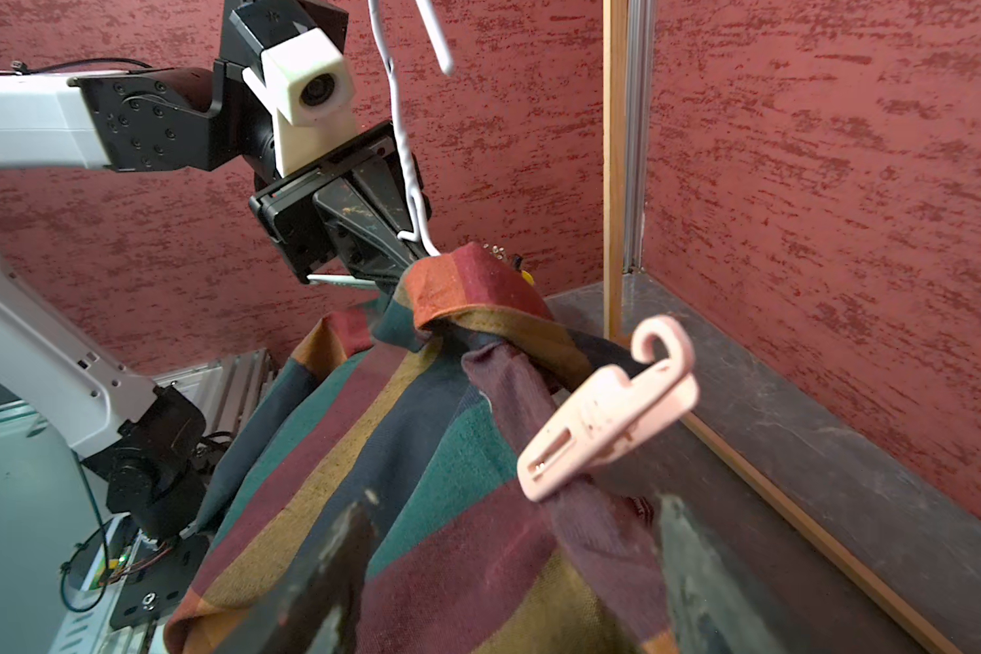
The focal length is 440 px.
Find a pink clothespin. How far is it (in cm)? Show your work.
Position in the image: (612, 418)
Endpoints: (579, 387), (638, 444)
Span in pixels = sqrt((638 - 579)^2 + (444 - 387)^2) = 82 px
Real span ≈ 2.0 cm
Distance = focal length * real span / span in pixels = 440 * 2.0 / 82 = 10.7 cm
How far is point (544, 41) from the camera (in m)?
0.724
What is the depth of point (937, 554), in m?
0.411
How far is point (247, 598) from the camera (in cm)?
19.8
